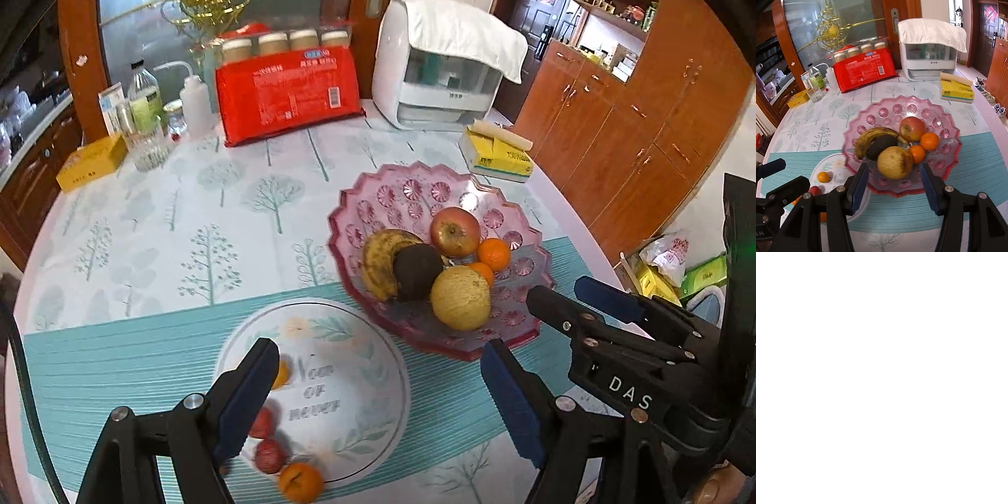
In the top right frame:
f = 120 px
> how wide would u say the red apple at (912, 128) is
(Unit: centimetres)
roughly 6 cm
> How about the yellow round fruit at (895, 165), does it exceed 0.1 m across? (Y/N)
N
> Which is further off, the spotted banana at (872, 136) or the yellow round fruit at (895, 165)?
the spotted banana
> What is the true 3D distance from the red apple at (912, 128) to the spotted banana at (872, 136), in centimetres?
roughly 10 cm
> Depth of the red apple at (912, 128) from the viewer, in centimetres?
roughly 29 cm
